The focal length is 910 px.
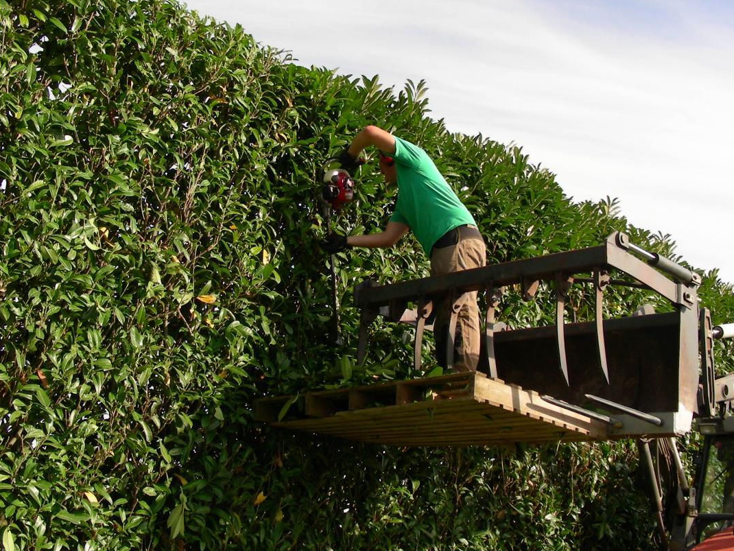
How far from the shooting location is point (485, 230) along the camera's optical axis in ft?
21.8

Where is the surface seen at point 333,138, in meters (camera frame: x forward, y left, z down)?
(5.41, 0.20, -0.82)

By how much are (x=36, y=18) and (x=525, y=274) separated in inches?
105

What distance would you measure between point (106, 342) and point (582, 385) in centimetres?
302

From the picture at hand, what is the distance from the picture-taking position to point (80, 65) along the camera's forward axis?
14.0 ft

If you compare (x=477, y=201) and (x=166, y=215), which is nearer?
(x=166, y=215)

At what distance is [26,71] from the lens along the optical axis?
13.1 feet

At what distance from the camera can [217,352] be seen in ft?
15.4

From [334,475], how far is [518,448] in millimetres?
1849

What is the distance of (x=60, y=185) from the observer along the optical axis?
406 cm

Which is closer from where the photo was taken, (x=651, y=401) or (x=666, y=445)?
(x=651, y=401)

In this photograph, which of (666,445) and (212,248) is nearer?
(212,248)

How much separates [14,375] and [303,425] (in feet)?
5.08

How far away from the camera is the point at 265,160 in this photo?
505 centimetres

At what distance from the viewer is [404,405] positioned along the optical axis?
425cm

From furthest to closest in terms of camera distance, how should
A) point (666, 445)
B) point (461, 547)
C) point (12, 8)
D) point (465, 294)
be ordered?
point (666, 445), point (461, 547), point (465, 294), point (12, 8)

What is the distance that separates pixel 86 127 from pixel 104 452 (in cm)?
152

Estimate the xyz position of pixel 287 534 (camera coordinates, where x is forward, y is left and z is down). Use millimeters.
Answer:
(4877, 424, 1382)

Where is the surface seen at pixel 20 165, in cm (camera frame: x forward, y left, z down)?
(392, 151, -48)

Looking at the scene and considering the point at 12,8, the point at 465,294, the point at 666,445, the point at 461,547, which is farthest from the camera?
the point at 666,445

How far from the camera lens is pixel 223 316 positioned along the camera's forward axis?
15.5 ft

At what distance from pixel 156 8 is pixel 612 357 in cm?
339

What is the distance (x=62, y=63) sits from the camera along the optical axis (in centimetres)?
419
